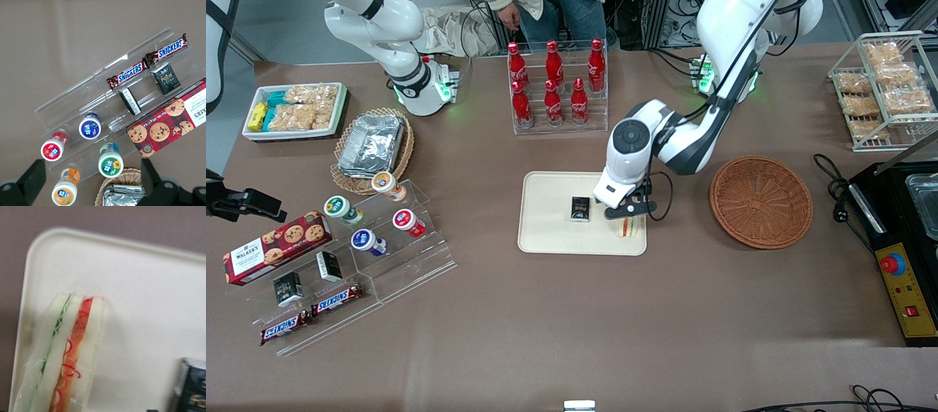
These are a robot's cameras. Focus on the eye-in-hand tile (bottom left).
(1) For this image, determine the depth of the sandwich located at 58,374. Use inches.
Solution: 7.3 inches
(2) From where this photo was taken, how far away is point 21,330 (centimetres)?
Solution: 26.0 centimetres
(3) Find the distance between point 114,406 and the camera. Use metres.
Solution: 0.264 metres
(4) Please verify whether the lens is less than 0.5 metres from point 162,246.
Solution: Yes
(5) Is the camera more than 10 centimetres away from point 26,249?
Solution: Yes
